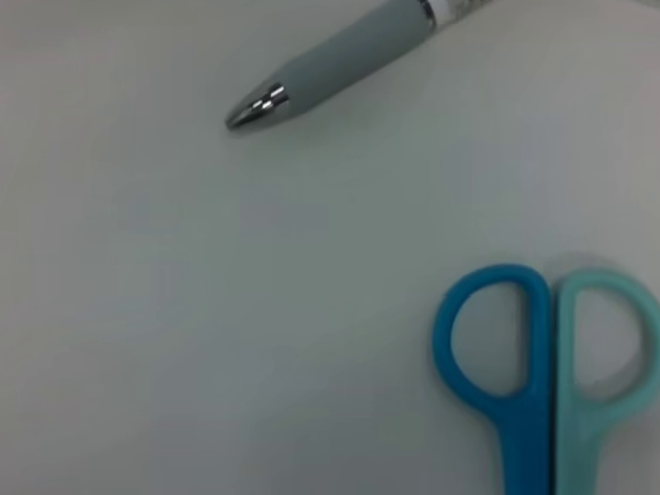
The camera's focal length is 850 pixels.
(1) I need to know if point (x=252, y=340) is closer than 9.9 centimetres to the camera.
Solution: no
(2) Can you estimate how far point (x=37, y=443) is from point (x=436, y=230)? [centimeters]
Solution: ~11 centimetres
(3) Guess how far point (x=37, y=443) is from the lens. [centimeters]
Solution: ~20 centimetres
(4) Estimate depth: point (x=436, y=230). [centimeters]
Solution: ~20 centimetres
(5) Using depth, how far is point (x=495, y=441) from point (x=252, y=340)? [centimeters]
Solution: ~6 centimetres
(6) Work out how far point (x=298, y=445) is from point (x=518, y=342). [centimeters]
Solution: ~6 centimetres
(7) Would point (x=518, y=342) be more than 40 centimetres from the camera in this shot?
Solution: no
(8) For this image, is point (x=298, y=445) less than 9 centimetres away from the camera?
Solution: no
